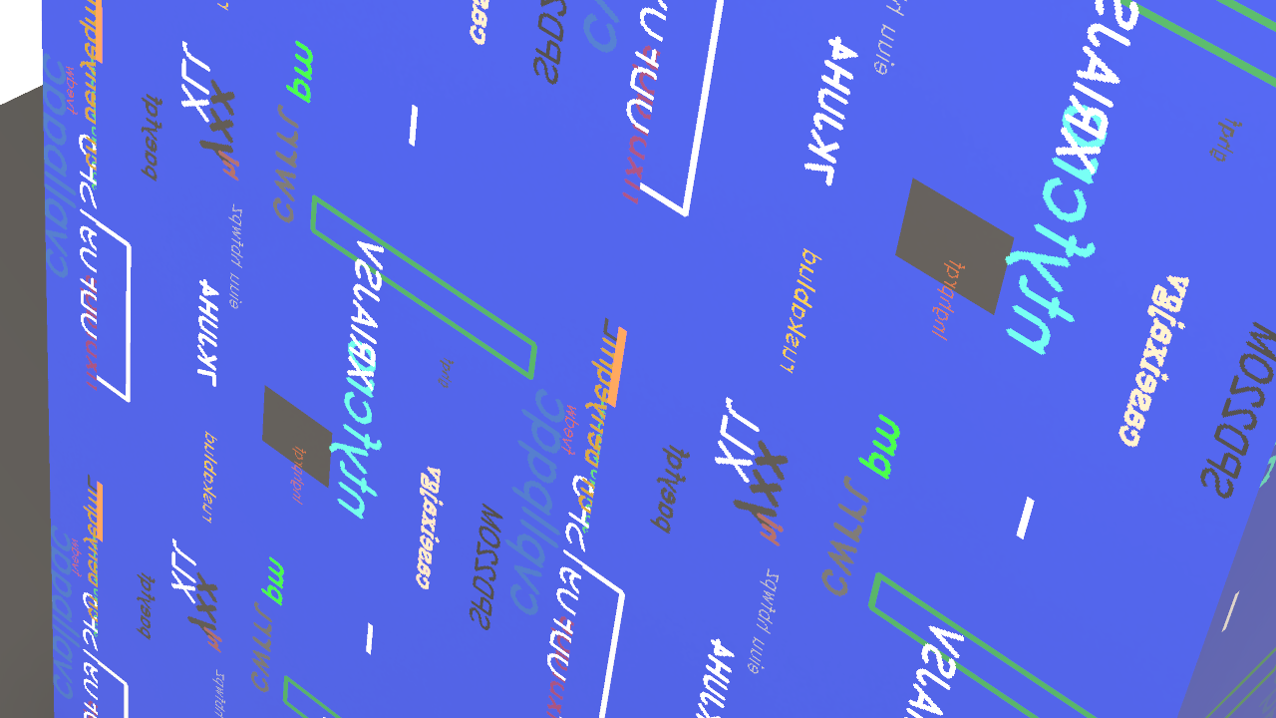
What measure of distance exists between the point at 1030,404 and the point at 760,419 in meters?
0.041

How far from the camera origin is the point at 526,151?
34.9 centimetres

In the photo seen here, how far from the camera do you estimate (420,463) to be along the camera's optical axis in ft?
1.291

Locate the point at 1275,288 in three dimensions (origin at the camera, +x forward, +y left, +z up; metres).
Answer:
(0.285, -0.061, 0.007)

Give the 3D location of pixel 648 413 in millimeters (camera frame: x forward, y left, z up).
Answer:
(357, -1, -7)

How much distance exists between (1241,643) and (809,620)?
54 mm

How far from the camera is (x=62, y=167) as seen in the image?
41.8cm

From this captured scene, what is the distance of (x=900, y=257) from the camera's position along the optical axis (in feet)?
1.039

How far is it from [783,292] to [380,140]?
63mm

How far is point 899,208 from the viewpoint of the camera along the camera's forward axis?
313 mm

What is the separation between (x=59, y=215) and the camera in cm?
42.5

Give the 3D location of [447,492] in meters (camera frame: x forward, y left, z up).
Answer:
(0.393, 0.025, -0.018)

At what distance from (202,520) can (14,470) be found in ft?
0.492

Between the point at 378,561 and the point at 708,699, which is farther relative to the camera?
the point at 378,561

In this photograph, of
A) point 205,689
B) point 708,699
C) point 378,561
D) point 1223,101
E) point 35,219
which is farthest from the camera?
point 35,219

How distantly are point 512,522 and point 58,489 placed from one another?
0.106 metres

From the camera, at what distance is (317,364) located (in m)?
0.399

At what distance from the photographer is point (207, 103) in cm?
38.8

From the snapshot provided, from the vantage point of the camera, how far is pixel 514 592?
393mm

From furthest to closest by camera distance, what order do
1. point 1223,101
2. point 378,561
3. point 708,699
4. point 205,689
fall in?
point 205,689
point 378,561
point 708,699
point 1223,101

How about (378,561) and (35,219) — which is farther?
(35,219)

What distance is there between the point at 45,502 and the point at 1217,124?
13.35 inches

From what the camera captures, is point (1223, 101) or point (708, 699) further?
point (708, 699)
